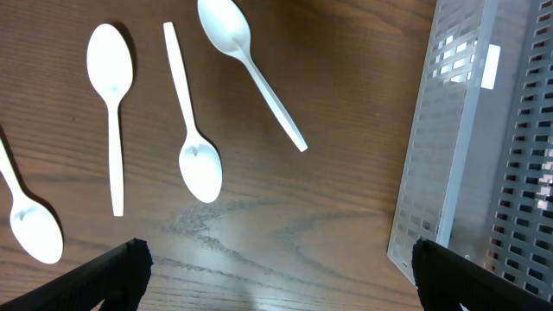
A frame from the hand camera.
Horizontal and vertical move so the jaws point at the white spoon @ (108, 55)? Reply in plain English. Translate 15.0 cm left and 4.4 cm up.
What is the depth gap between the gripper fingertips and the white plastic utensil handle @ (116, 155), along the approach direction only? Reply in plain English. Something like 15.7 cm.
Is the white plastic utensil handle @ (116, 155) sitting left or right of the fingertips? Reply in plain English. From what I can see, left.
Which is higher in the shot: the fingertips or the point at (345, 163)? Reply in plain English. The point at (345, 163) is higher in the shot.
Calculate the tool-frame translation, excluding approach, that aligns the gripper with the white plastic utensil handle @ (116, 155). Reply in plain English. The gripper should go 14.8 cm left and 4.0 cm down.
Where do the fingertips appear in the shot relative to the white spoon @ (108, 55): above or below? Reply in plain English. In the shot, the fingertips are below the white spoon @ (108, 55).
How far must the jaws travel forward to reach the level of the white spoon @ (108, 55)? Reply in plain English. 18.7 cm in the pointing direction.
